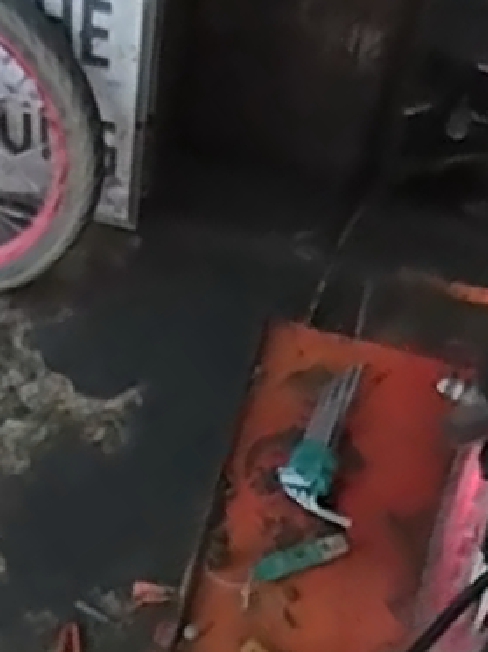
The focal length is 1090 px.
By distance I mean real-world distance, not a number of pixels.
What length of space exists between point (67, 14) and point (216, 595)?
2.815ft

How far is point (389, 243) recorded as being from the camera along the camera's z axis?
194.1cm

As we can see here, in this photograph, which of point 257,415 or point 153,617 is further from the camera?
point 153,617

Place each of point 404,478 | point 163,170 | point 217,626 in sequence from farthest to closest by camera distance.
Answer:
point 163,170 > point 404,478 > point 217,626

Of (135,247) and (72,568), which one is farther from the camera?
(135,247)

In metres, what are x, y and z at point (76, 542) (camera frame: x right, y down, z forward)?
(-0.257, 0.333, 1.646)

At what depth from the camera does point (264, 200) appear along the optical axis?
2080mm

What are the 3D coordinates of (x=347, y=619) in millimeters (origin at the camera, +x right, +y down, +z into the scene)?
(107, 306, 1132)

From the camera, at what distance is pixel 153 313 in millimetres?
1835

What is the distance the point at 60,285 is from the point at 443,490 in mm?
830

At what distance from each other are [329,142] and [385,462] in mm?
882

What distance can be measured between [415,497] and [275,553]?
0.549ft

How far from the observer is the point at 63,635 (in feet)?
4.913

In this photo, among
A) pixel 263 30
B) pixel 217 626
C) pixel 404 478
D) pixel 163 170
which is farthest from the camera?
pixel 163 170

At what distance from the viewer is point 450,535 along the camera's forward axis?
115.9cm

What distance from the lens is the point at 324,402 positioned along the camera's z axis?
1.276 metres

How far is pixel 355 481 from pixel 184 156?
957 millimetres

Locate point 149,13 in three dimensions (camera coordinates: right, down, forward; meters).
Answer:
(-0.131, -0.427, 1.525)

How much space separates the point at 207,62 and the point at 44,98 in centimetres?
37.0

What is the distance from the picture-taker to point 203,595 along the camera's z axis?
3.658 feet

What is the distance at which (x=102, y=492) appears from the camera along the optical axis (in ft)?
5.570

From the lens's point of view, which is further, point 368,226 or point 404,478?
point 368,226

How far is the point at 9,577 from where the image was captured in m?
1.566
